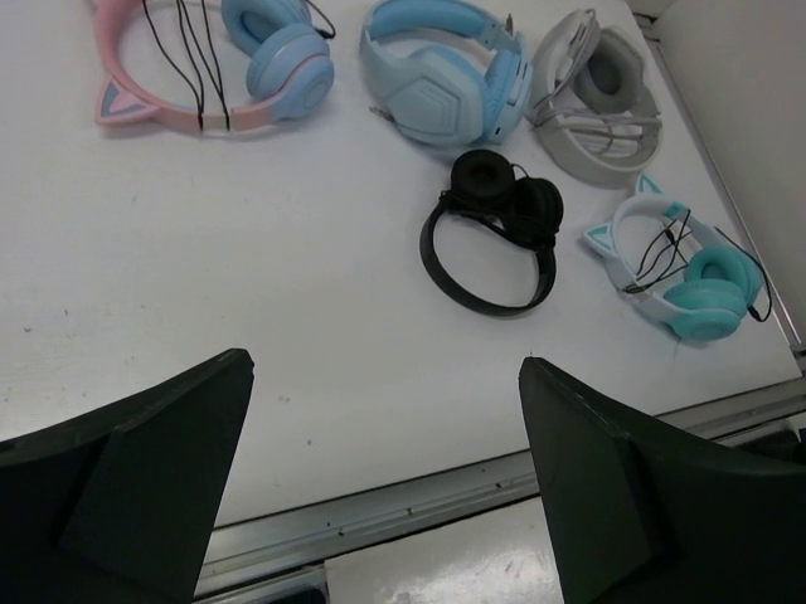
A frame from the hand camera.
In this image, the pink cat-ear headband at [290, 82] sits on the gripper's left.
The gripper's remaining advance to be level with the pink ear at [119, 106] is 31.2 centimetres.
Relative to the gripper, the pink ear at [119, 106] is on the left.
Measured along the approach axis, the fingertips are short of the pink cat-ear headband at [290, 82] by 35.7 centimetres.
